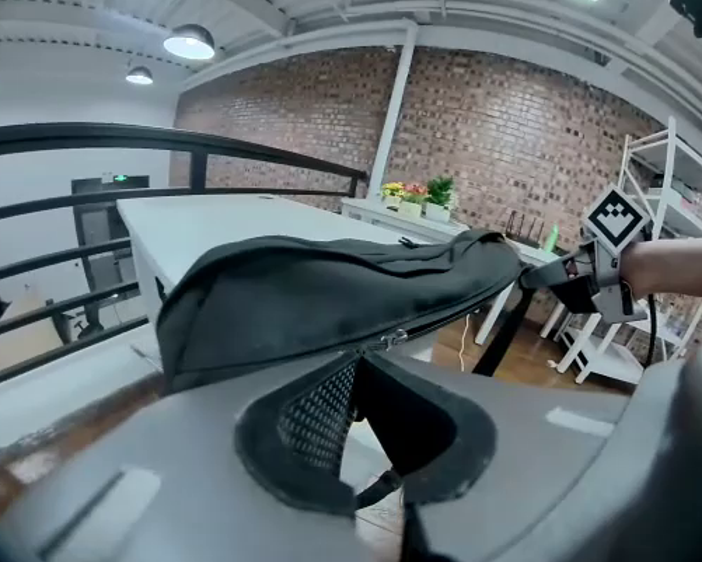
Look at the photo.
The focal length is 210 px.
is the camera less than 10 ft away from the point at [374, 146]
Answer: yes
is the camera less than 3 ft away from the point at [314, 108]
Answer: no
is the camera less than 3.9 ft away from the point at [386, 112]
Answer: no
